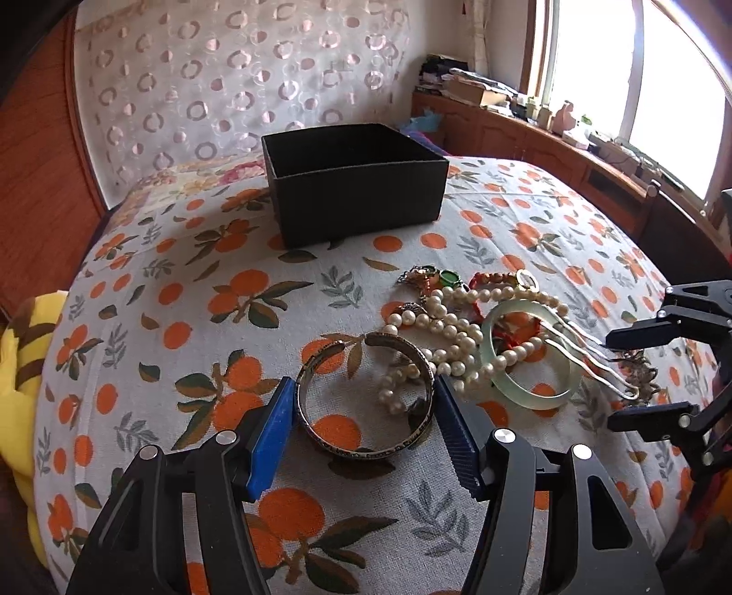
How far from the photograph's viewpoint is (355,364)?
139 millimetres

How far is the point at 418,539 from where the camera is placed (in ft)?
0.281

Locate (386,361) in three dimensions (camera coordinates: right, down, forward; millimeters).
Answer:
(11, 25, 141)

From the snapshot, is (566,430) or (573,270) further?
(573,270)

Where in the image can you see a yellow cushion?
[18, 366]

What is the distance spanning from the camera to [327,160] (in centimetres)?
26.1

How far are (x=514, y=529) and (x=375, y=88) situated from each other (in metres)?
2.297

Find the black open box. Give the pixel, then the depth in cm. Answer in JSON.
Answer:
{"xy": [352, 179], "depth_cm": 16.7}

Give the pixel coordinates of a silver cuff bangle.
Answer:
(366, 398)

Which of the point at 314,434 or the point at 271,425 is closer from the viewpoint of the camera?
the point at 271,425

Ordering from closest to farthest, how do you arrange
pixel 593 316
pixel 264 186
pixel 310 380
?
pixel 310 380, pixel 593 316, pixel 264 186

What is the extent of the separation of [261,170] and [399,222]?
38.81 inches

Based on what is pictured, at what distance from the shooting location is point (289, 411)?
0.106m

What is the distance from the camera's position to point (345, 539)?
86 mm

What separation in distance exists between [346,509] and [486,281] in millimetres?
157

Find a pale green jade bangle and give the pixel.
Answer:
(526,357)

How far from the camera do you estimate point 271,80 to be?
1322mm

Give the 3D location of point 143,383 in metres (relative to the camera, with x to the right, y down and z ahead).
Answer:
(-0.128, 0.041, 0.121)

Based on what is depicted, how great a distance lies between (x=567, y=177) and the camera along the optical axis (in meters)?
0.964

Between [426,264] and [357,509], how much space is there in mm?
155

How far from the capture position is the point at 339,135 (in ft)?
0.808

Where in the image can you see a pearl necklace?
(451, 332)
